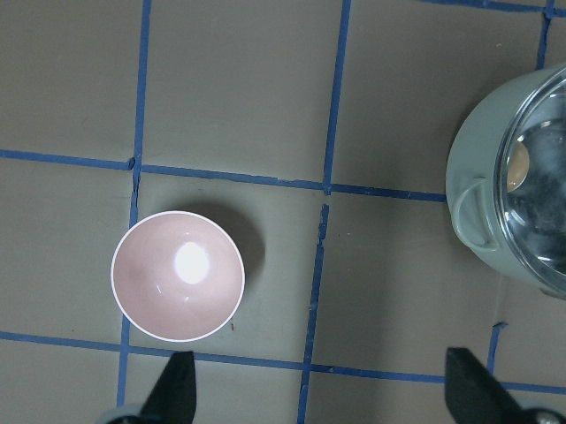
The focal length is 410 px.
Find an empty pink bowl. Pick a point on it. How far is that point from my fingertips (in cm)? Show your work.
Where the fingertips would meet: at (317, 360), depth ≈ 16.0 cm
Empty pink bowl: at (177, 275), depth ≈ 51.8 cm
Ahead = object depth - fingertip depth = 51.8 - 16.0 = 35.8 cm
Right of the fingertips ≈ -14.9 cm
Down from the fingertips ≈ 2.0 cm
Straight-line distance = √(ahead² + right² + down²) = √(35.8² + (-14.9)² + 2.0²) = 38.8 cm
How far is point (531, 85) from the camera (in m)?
0.39
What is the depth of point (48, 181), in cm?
51.6
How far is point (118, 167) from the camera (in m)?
0.51
